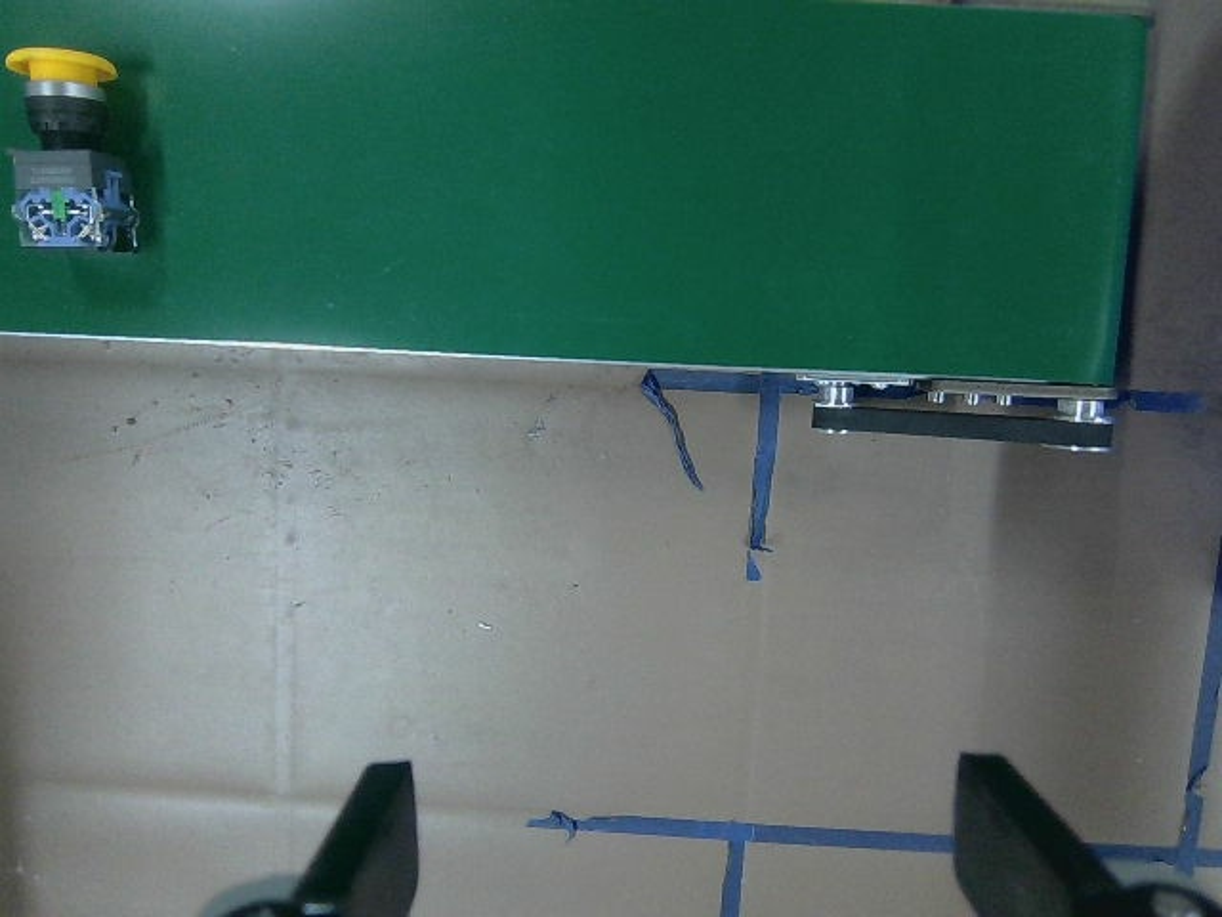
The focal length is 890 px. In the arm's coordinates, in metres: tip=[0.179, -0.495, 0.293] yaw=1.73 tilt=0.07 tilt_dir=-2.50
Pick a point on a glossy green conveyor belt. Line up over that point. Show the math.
Glossy green conveyor belt: at (715, 182)
Where the gripper would land: (659, 541)
Gap right in the picture ≈ 0.026 m
Gap up in the picture ≈ 0.161 m
Picture right, in the arm's axes = (cos(yaw), sin(yaw)) = (cos(1.73), sin(1.73)) = (-0.159, 0.987)
Picture up, in the arm's axes = (-sin(yaw), cos(yaw)) = (-0.987, -0.159)
Move = gap right × picture right + gap up × picture up = 0.026 × (-0.159, 0.987) + 0.161 × (-0.987, -0.159) = (-0.163, 0.000) m
Target = tip + move = (0.179, -0.495) + (-0.163, 0.000) = (0.016, -0.495) m
Distance to move = √((-0.163)² + 0.000²) = 0.163 m
Lined up to begin with (within 0.02 m)? 0.163 ≥ 0.02, so no
